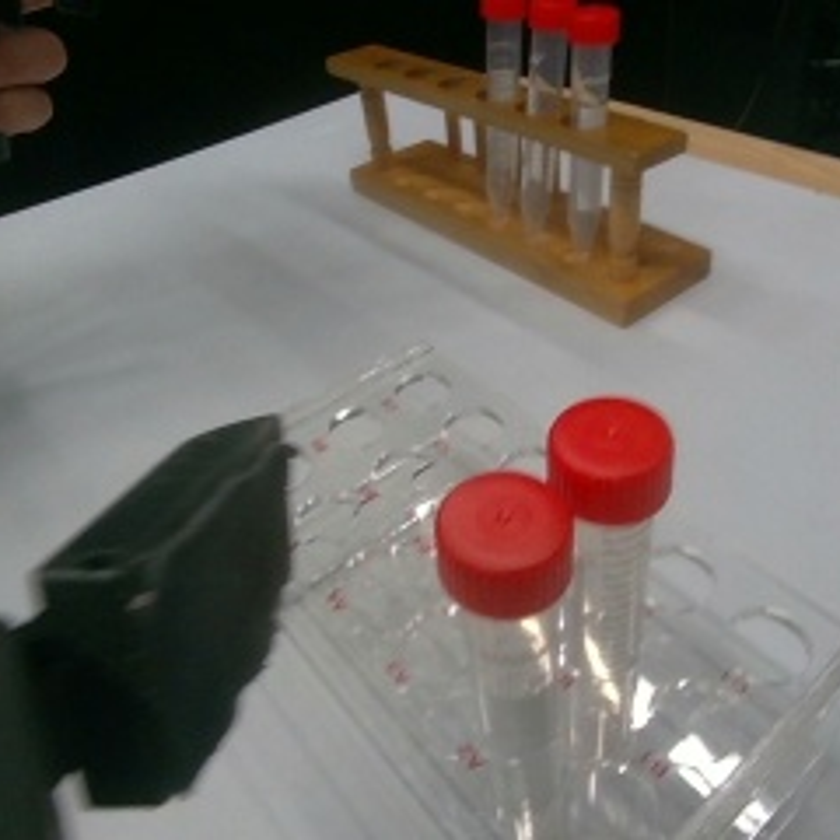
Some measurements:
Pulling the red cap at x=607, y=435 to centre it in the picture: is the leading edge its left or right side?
Left
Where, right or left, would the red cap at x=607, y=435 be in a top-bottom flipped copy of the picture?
Right
